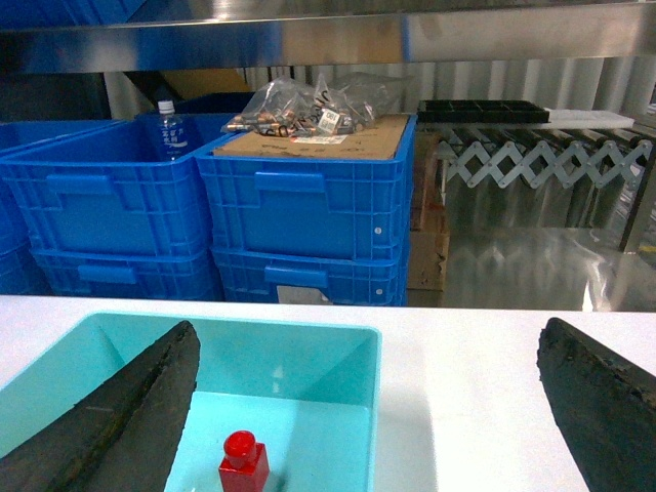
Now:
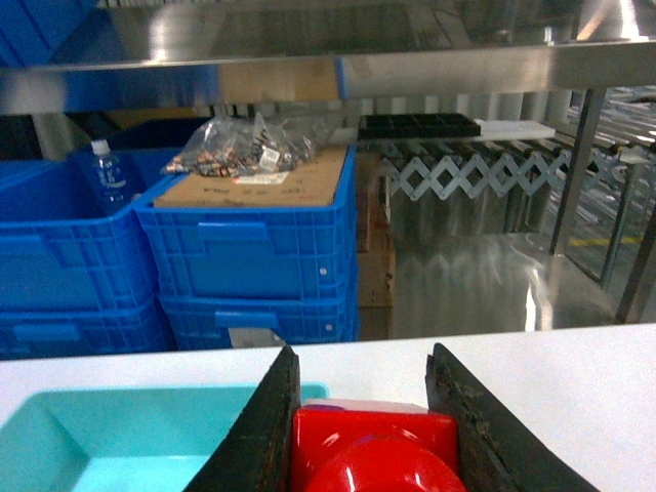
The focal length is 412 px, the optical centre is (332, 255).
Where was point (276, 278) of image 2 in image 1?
[329, 235]
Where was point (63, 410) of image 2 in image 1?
[116, 332]
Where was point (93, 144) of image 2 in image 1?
[160, 103]
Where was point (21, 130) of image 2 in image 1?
[95, 97]
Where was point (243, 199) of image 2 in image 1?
[301, 153]
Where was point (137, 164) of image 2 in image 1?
[199, 126]
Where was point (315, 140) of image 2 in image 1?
[375, 107]
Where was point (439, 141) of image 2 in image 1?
[502, 128]
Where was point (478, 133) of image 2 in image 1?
[545, 120]
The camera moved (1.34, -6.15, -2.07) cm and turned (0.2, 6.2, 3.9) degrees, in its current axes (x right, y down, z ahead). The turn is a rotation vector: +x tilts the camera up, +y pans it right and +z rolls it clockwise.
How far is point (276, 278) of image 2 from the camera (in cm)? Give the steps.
In image 1: (329, 235)
Lens distortion: small
Corrected for the turn = (329, 235) rotated by (-0.2, -6.2, -3.9) degrees = (283, 238)
Shift in y = 238 − 278 = -40 px
Pixels from centre = 238 − 255 = -17 px
Depth = (focal length × move down − pixels from centre × move ahead) ÷ shift = (412 × (-6.15) − (-17) × (-2.07)) ÷ (-40) = (-2533.8 − 35.19) ÷ (-40) = -2568.99 ÷ (-40) = 64.2 cm
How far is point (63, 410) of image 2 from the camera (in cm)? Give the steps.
In image 1: (116, 332)
Lens distortion: small
Corrected for the turn = (116, 332) rotated by (-0.2, -6.2, -3.9) degrees = (62, 356)
Shift in y = 356 − 410 = -54 px
Pixels from centre = 356 − 255 = 101 px
Depth = (focal length × move down − pixels from centre × move ahead) ÷ shift = (412 × (-6.15) − 101 × (-2.07)) ÷ (-54) = (-2533.8 − (-209.07)) ÷ (-54) = -2324.73 ÷ (-54) = 43.1 cm
